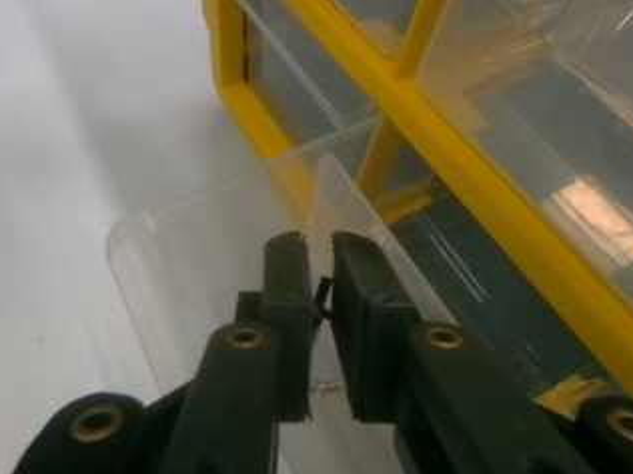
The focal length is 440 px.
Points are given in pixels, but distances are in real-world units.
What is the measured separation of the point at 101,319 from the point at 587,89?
0.213 meters

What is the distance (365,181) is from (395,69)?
5.3 centimetres

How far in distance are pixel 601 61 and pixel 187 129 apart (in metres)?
0.230

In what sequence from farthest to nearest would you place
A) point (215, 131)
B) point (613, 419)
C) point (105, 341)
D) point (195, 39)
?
point (195, 39), point (215, 131), point (105, 341), point (613, 419)

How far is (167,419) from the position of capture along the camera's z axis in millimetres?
60

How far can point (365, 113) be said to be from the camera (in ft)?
0.522

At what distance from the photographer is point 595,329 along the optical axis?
0.378 feet

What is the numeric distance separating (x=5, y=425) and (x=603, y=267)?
232 millimetres

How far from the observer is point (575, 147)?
111 mm

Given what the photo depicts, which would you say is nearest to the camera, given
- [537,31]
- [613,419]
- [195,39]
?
[613,419]

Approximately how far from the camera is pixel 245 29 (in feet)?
0.779

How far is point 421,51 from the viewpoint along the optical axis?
13.6 cm

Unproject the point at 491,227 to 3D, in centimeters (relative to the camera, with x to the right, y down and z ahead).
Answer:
(5.1, -0.3, 13.2)

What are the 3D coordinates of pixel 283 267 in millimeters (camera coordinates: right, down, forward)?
(-7, 6, 85)

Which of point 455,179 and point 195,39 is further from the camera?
point 195,39

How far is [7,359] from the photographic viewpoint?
0.193 m

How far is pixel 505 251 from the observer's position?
13.1 cm

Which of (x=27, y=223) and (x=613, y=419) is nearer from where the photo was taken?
(x=613, y=419)

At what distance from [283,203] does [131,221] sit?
55 mm

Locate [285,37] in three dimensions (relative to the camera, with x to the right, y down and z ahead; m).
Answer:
(-0.013, -0.085, 0.183)

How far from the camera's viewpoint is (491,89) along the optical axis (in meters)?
0.123

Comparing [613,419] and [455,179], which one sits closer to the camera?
[613,419]

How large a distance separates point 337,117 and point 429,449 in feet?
0.415
